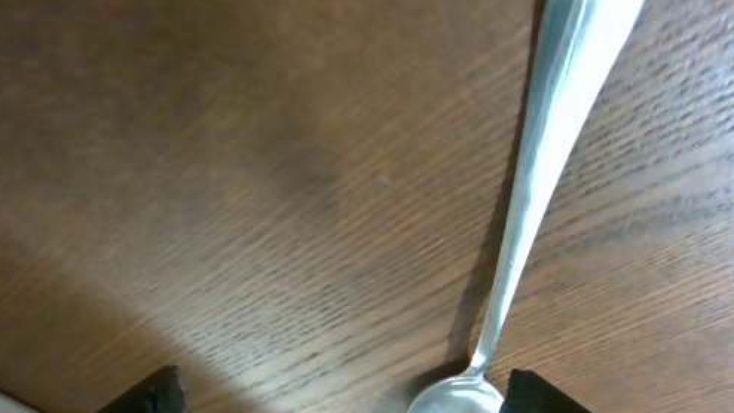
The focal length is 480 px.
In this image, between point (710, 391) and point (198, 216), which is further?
point (710, 391)

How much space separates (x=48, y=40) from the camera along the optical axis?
11.0 cm

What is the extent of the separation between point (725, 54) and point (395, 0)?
72 mm

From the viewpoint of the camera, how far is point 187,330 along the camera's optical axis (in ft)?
0.537

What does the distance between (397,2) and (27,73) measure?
92mm

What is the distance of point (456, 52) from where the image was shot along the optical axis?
0.358 ft

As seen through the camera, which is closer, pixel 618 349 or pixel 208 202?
pixel 208 202

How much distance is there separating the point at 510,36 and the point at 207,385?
158 mm

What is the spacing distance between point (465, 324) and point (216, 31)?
112 mm

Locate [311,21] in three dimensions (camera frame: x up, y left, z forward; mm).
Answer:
(41, 12, 106)

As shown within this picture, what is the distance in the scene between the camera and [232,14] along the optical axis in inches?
4.17

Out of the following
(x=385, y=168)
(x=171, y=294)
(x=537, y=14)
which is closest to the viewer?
(x=537, y=14)

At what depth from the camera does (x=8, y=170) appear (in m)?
0.131

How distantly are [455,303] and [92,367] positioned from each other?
5.48 inches

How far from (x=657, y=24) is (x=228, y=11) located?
92mm

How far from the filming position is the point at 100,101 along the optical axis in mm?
118

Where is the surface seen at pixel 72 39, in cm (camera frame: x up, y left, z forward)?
(3.9, 7.0, 11.0)

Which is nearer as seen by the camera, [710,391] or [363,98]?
[363,98]

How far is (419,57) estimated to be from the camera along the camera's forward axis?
0.360 feet

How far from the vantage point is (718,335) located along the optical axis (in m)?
0.152

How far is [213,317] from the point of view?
159mm

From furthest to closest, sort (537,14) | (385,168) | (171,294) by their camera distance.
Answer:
(171,294) → (385,168) → (537,14)

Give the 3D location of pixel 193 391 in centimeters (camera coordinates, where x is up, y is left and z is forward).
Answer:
(-7.2, 6.7, 18.2)
